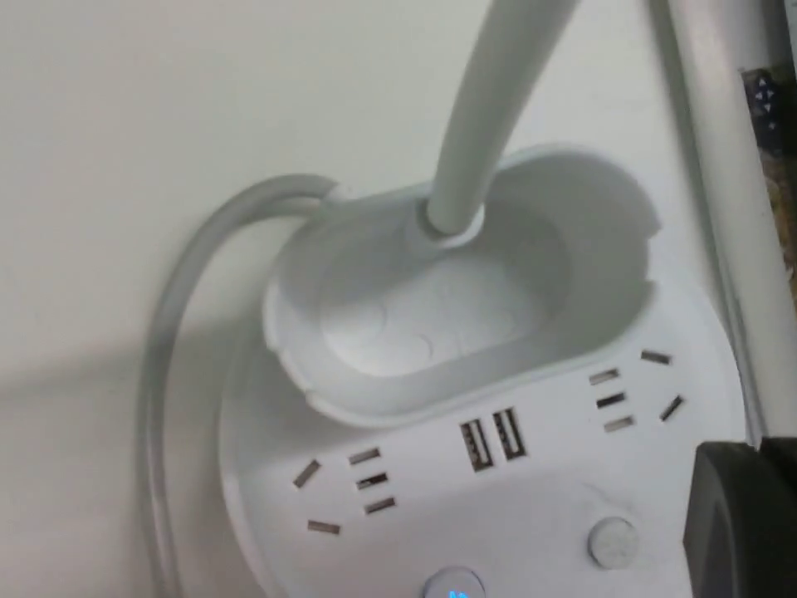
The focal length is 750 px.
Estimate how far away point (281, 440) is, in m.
0.180
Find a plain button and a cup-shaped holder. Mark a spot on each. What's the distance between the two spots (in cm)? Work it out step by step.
Plain button: at (612, 540), depth ≈ 19.1 cm
Cup-shaped holder: at (449, 291), depth ≈ 18.6 cm
Difference in the image plane ≈ 7.5 cm
Depth difference = 19.1 − 18.6 = 0.5 cm
Distance = √(difference in the image plane² + depth difference²) = √(7.5² + 0.5²) = 7.5 cm
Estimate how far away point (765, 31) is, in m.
0.215
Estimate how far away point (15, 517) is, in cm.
19.7
